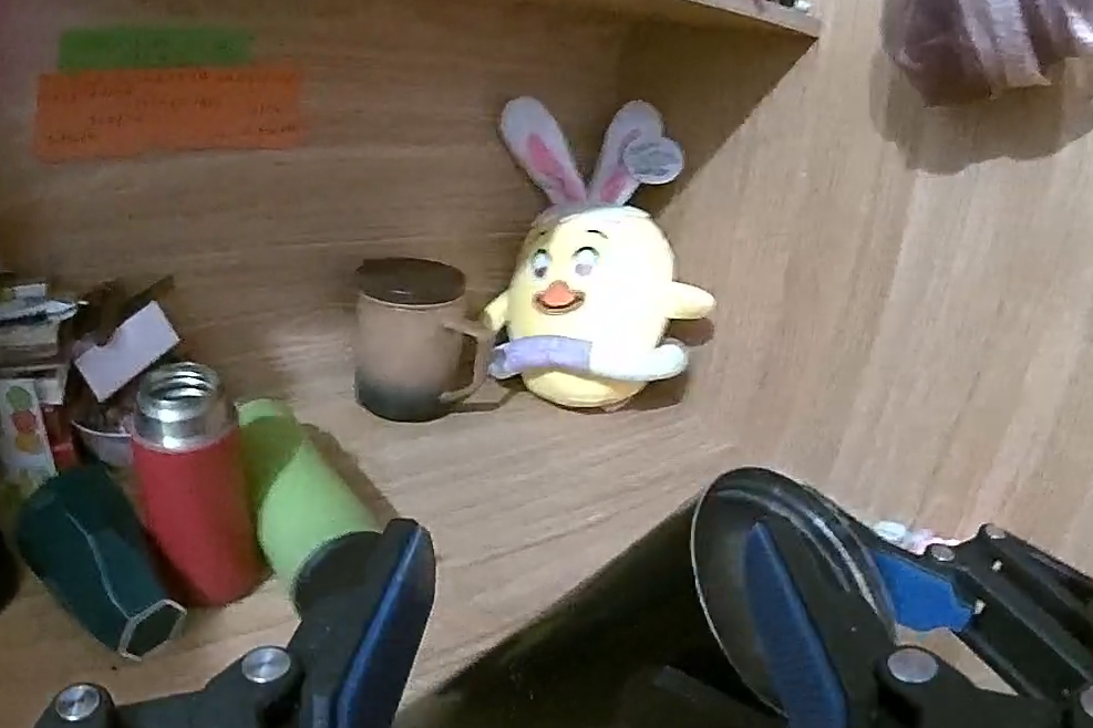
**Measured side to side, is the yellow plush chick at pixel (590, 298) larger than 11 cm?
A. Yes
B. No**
A

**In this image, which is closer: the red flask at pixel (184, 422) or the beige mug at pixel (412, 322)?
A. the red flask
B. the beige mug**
A

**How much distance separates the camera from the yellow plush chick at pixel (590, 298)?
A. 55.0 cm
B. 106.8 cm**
A

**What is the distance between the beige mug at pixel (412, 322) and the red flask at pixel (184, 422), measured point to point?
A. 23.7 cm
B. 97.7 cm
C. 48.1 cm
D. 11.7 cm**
A

